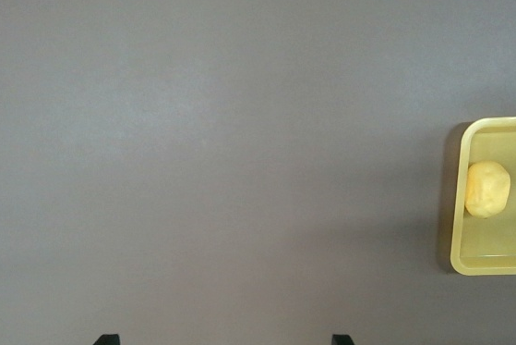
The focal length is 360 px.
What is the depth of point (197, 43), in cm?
57.5
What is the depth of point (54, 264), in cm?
67.3
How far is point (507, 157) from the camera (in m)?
0.591
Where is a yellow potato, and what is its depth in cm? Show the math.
Location: (489, 179)
Edge pixels: (487, 161), (487, 216)
Span in pixels = 216 - 161 = 55 px
True span ≈ 8.9 cm
Distance from the camera = focal length · true span / span in pixels = 360 · 8.9 / 55 = 58.3 cm
